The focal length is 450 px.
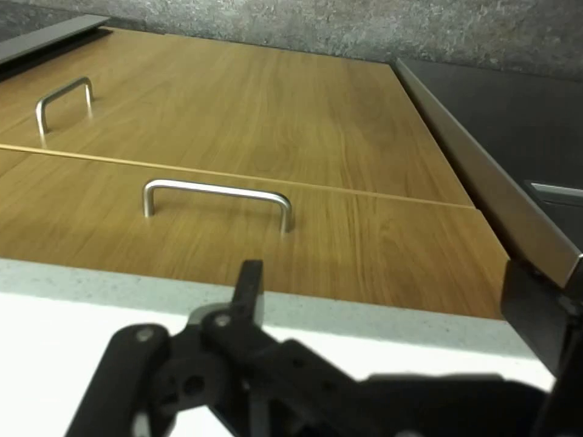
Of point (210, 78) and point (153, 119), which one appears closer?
point (153, 119)

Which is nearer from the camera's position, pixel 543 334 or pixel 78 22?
pixel 543 334

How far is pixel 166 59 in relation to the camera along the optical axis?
28.54 inches

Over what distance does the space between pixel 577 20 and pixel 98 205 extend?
1.031 m

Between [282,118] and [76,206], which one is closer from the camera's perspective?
[76,206]

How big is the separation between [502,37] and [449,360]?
929 mm

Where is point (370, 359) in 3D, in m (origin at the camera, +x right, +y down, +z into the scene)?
(0.042, 0.075, 0.236)

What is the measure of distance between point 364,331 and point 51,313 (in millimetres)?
162

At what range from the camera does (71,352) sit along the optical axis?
244 millimetres

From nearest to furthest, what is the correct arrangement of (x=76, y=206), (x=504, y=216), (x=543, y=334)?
(x=543, y=334)
(x=76, y=206)
(x=504, y=216)

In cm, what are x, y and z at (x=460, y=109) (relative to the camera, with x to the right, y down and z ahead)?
(21.5, -13.9, 56.5)

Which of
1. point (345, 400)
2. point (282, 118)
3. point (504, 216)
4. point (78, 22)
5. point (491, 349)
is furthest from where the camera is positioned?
point (78, 22)

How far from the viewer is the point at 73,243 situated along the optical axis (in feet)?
0.957

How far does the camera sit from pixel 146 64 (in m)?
0.688

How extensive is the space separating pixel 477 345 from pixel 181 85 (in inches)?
20.31

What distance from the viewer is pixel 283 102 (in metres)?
0.604

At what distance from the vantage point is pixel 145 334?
108mm

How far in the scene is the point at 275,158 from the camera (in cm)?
44.3

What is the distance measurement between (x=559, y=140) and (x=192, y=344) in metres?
0.518

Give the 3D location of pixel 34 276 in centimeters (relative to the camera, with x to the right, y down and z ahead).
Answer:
(-13.7, 3.1, 23.8)

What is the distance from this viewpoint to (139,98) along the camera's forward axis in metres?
0.547

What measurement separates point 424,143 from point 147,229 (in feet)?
1.162

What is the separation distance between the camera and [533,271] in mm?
143
